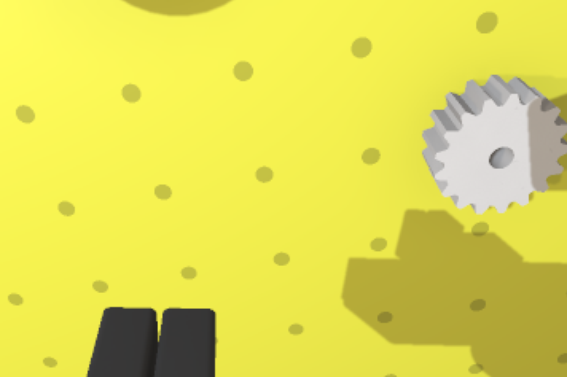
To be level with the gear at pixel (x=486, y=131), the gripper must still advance 143 mm.
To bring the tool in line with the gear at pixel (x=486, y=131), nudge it right.
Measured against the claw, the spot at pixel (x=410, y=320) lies right.
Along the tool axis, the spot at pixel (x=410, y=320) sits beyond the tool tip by 163 mm.
